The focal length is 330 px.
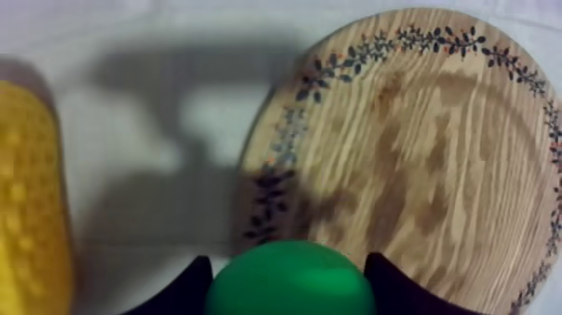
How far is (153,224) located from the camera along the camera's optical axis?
0.233 meters

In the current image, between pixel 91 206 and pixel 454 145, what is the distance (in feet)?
0.961

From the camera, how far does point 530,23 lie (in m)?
0.216

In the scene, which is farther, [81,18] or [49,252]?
[81,18]

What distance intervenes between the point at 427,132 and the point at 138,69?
219 mm

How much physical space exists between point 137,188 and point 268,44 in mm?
142

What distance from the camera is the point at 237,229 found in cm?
23.0

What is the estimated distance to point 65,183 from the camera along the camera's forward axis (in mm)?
225

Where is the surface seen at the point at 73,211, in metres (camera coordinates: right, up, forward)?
(-0.174, -0.043, 0.229)

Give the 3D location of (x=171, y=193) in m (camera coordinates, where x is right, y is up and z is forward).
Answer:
(-0.081, -0.024, 0.230)

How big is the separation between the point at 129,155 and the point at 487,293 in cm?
33.1

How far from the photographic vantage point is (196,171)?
0.746ft

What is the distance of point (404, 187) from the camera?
0.230 metres

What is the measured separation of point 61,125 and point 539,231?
43.4cm

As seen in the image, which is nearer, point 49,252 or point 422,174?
point 49,252

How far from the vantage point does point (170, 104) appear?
0.219 m

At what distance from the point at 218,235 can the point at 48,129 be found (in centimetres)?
15.6

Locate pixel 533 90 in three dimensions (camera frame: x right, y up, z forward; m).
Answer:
(0.224, 0.061, 0.216)

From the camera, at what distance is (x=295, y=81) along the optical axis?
0.706ft

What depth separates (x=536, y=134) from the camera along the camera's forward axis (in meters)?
0.222

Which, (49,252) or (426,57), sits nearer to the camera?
(49,252)
